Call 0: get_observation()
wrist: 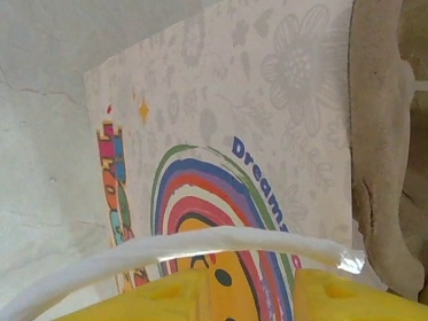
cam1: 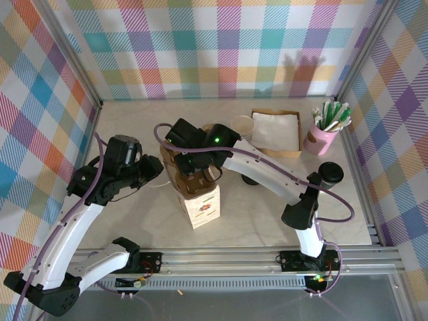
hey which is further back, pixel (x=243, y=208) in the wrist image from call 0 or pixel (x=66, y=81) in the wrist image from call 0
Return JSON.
{"answer": "pixel (x=66, y=81) in the wrist image from call 0"}
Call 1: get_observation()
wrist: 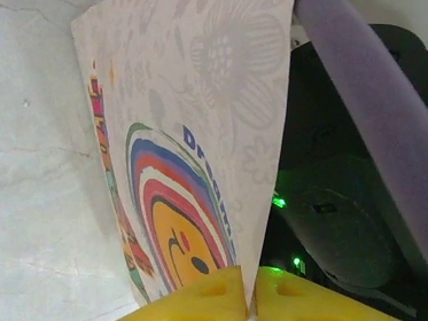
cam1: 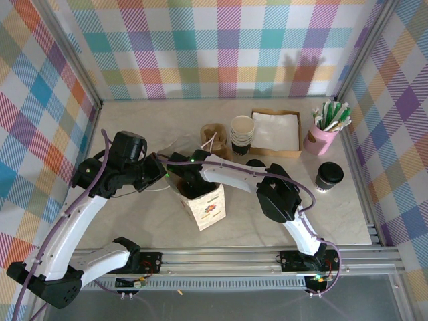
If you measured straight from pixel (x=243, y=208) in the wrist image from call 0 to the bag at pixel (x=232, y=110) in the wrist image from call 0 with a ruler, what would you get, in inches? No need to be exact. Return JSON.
{"answer_in": 1}
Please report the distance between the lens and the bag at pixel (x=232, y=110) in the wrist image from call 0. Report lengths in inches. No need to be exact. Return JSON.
{"answer_in": 5}
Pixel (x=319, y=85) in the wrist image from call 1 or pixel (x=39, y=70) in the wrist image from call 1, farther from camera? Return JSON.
{"answer": "pixel (x=39, y=70) in the wrist image from call 1"}
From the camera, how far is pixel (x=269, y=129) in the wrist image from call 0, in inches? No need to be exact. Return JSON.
{"answer_in": 5}
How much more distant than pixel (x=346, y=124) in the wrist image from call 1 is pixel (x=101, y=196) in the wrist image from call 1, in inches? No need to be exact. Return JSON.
{"answer_in": 9}
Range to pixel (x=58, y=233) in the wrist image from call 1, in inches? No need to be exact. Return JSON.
{"answer_in": 13}
